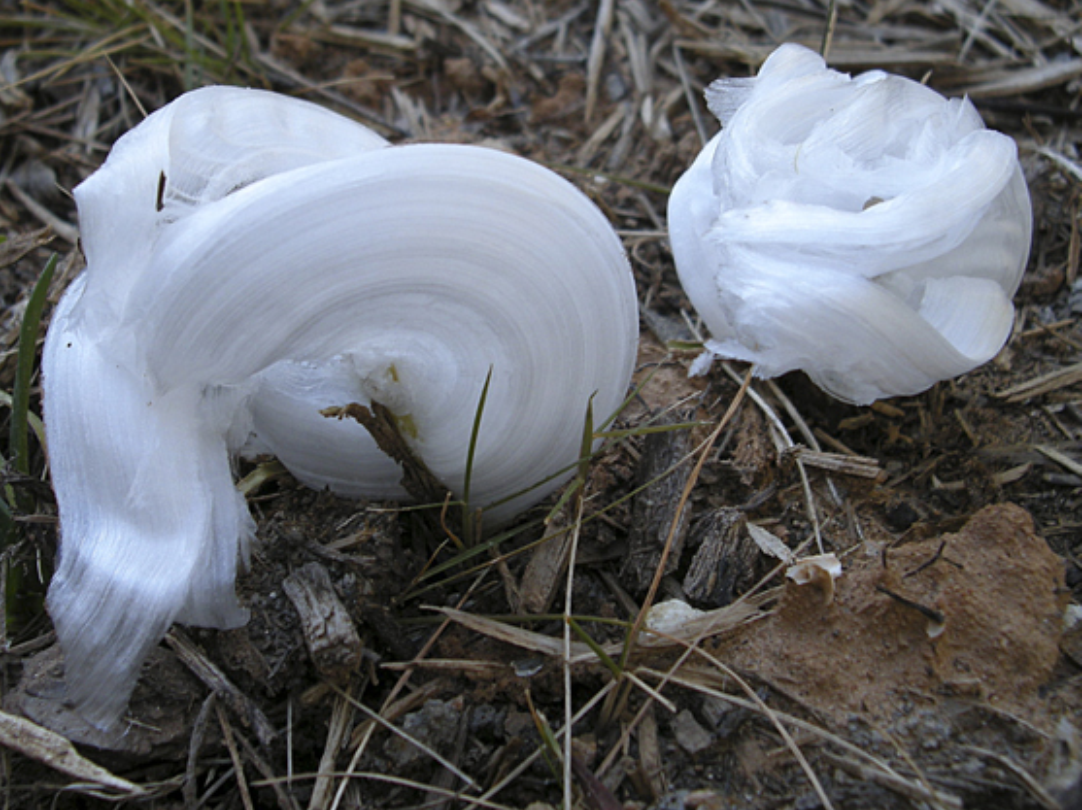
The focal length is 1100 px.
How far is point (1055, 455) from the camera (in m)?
0.187
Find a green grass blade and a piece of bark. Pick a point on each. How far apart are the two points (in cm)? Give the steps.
Green grass blade: at (28, 368), depth ≈ 17.5 cm
Piece of bark: at (657, 506), depth ≈ 17.7 cm
Gap in the image plane ≈ 10.3 cm
Depth gap = 17.7 - 17.5 = 0.2 cm
Total distance = √(gap in the image plane² + depth gap²) = √(10.3² + 0.2²) = 10.3 cm
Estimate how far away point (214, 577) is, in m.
0.153
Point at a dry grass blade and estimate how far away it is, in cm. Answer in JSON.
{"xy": [8, 731], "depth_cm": 15.0}
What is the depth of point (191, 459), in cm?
15.5
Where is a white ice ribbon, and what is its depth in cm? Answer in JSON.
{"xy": [302, 333], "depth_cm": 14.9}
